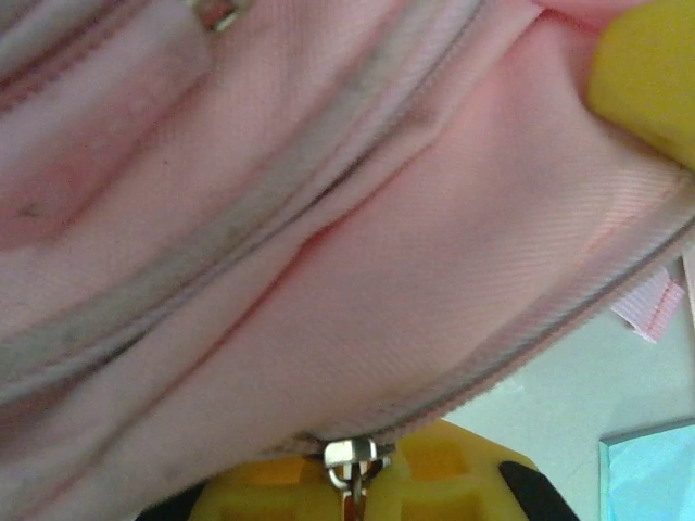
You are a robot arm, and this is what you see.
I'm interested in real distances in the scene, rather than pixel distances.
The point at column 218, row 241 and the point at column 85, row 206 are 0.8 inches apart.
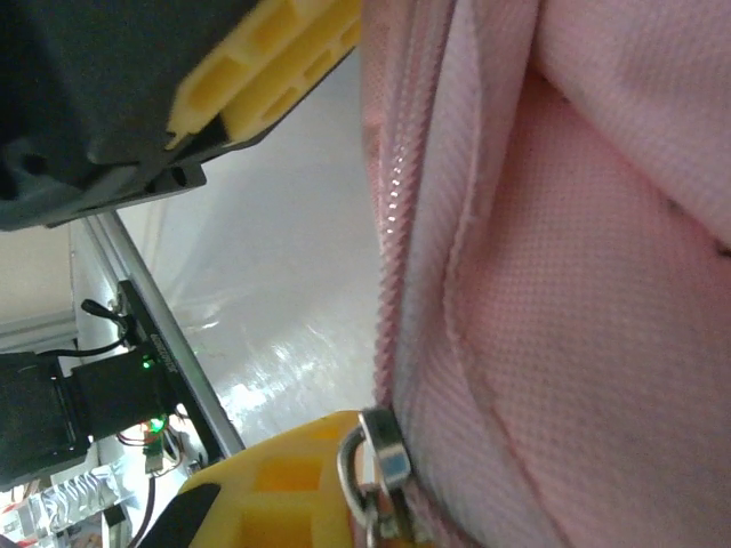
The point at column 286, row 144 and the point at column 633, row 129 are 5.7 inches apart.
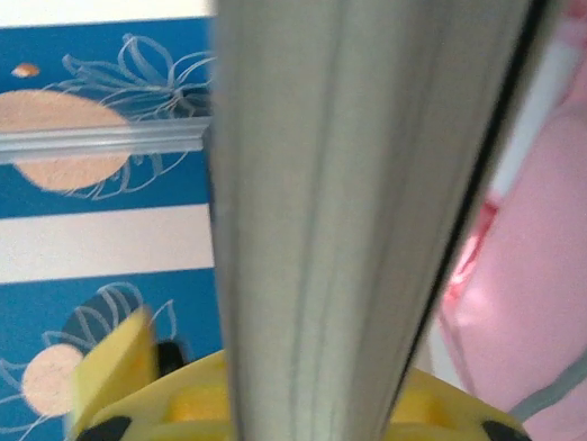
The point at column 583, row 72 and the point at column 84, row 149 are 29.2 inches apart.
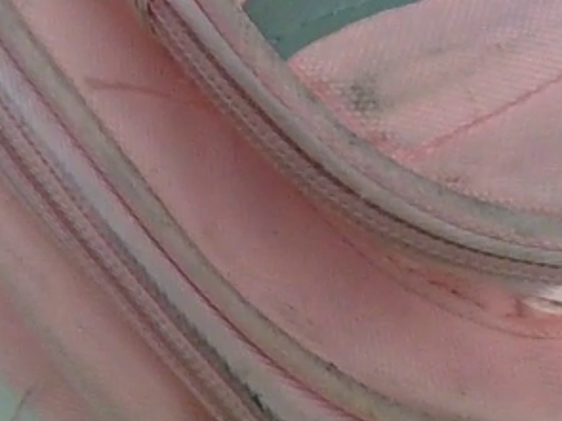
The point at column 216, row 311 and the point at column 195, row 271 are 0.2 inches apart.
